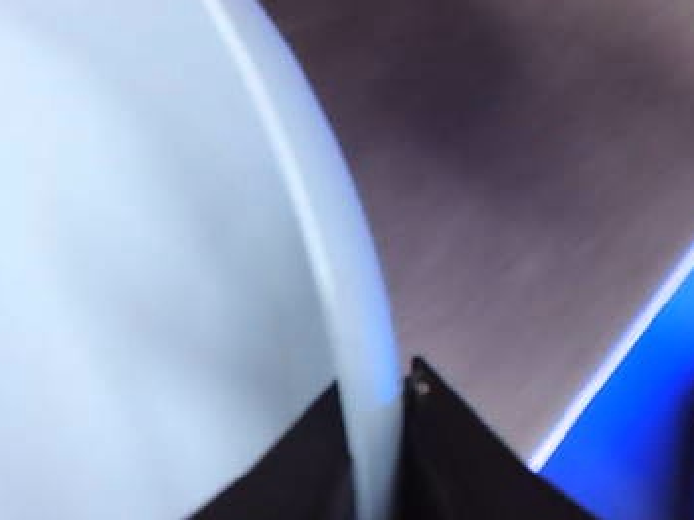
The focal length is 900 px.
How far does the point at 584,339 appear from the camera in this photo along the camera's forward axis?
0.876ft

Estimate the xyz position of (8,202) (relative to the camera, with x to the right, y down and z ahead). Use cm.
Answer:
(-7.8, -1.3, 21.1)

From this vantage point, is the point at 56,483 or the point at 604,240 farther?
the point at 604,240

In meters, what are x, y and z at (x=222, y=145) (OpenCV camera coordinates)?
(-0.022, -0.021, 0.160)

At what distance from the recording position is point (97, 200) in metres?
0.193

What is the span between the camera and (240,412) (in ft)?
0.559

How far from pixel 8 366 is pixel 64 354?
1.9 centimetres

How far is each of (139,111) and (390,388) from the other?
0.308 feet

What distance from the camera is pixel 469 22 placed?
0.929 ft

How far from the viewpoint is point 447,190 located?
0.938 ft

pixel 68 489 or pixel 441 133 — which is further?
pixel 441 133

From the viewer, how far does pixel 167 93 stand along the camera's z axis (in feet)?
0.552

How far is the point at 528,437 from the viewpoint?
0.273 metres

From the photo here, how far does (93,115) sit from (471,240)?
134 mm

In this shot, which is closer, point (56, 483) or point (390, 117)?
point (56, 483)

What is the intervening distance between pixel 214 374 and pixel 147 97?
0.055 m

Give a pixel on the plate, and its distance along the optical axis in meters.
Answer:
[78, 244], 0.199 meters

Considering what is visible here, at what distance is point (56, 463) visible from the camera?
20.8 cm
